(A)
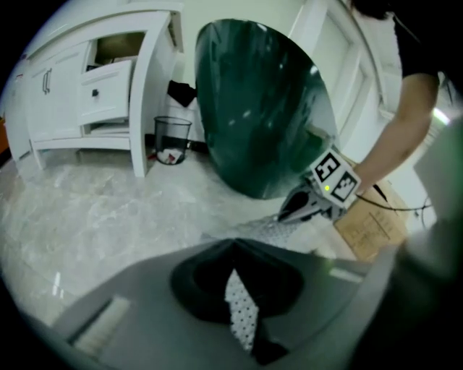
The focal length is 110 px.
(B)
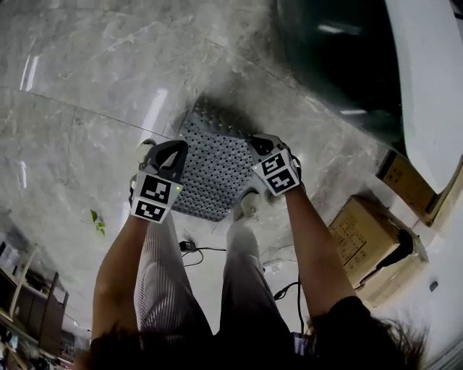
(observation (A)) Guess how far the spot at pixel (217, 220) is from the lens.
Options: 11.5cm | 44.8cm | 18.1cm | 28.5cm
44.8cm
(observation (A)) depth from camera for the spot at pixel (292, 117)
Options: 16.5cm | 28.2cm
28.2cm
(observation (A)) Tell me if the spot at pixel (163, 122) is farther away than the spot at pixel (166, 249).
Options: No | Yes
Yes
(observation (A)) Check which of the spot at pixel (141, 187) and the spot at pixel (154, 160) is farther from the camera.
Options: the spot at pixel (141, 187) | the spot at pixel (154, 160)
the spot at pixel (154, 160)
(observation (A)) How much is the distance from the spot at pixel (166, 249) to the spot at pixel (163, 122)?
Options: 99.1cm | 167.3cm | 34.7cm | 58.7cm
58.7cm
